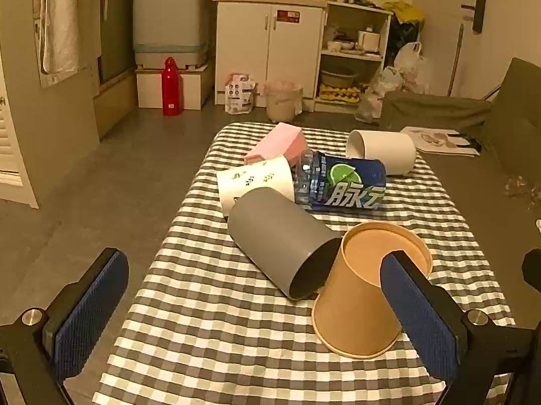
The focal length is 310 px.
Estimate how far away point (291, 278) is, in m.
0.230
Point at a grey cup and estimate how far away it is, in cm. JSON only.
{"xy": [279, 237], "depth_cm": 25.3}
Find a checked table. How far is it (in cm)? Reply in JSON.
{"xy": [244, 382], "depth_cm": 19.0}
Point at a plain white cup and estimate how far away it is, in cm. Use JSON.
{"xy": [382, 150], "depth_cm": 43.2}
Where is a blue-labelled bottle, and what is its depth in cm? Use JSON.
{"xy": [340, 184], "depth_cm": 35.4}
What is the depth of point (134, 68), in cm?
202.3
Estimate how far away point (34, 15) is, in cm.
88.8
